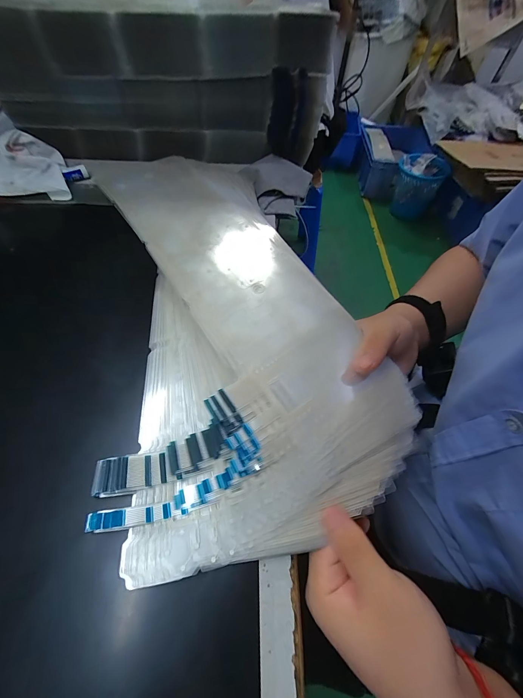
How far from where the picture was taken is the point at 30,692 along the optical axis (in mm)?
160

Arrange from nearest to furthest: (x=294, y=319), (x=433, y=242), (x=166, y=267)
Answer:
(x=294, y=319) < (x=166, y=267) < (x=433, y=242)

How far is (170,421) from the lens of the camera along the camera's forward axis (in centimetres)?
22.1

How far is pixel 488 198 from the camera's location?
4.843 feet

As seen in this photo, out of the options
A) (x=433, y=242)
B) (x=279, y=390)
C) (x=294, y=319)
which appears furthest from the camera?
(x=433, y=242)

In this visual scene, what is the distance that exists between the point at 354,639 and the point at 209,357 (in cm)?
20.4

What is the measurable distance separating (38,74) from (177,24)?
185mm

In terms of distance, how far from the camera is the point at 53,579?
0.20m

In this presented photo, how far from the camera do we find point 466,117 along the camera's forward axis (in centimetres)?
186.4

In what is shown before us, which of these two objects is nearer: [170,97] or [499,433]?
[499,433]

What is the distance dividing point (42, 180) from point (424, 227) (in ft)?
6.94

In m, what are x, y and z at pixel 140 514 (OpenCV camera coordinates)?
(-0.078, 0.107, 0.183)

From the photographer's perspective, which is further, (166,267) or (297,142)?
(297,142)

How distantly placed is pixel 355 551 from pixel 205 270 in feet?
0.86

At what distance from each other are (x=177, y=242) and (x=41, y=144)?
0.31 m

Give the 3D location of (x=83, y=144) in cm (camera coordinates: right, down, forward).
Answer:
(-27.1, -31.1, 43.2)

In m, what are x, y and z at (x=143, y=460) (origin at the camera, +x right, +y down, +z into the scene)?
(-0.083, 0.078, 0.199)

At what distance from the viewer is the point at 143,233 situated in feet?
1.04

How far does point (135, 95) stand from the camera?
0.38m

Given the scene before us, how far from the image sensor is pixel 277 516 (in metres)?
0.19

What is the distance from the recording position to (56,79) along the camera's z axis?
35.9cm

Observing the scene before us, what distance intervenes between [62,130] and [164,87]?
0.17 metres

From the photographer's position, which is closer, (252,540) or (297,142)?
(252,540)
